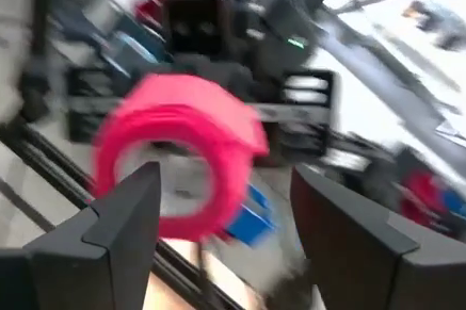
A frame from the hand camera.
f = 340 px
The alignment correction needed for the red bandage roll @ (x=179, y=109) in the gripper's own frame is 0.6 in left and 0.9 in up.
